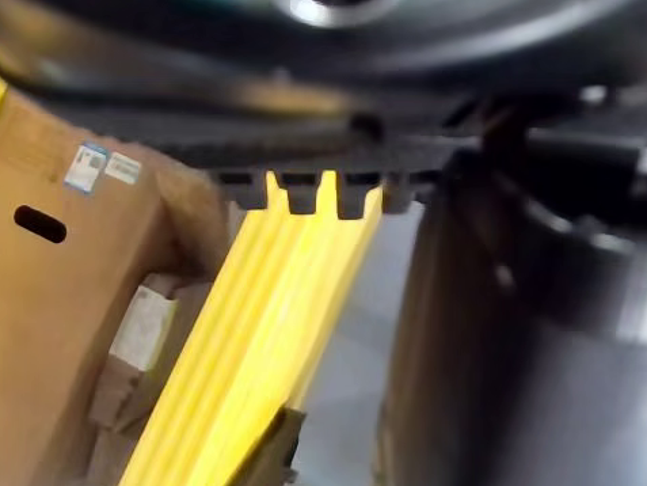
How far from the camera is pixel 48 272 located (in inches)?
20.27

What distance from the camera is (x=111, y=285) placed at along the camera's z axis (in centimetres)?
48.5

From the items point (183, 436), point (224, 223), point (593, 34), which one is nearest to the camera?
point (593, 34)

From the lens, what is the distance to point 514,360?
0.047 metres

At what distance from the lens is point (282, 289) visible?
28.1cm

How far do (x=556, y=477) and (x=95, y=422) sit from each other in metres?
0.570

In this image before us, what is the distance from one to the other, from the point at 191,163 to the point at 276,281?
7.91 inches

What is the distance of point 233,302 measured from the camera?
0.283 metres

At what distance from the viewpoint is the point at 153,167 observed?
0.488m

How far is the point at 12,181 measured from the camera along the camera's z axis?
53.1cm

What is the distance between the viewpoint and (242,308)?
28.1cm

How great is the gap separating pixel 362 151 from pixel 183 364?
0.262m

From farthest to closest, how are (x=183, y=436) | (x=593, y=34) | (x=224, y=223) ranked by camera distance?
(x=224, y=223) → (x=183, y=436) → (x=593, y=34)

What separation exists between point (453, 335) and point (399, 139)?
0.029m

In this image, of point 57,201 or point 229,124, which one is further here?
point 57,201

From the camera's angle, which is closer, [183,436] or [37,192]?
[183,436]

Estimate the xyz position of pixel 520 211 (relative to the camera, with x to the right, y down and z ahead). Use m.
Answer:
(0.022, -0.004, 0.046)

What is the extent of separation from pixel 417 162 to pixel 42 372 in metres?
0.583

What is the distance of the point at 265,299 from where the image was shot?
28.0cm

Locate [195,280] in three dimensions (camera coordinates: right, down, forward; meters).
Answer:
(-0.158, 0.047, 0.507)

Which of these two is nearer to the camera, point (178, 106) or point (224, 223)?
point (178, 106)

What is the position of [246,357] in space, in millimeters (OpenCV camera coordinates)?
(-53, 79, 280)

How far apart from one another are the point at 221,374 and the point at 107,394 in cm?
28.6
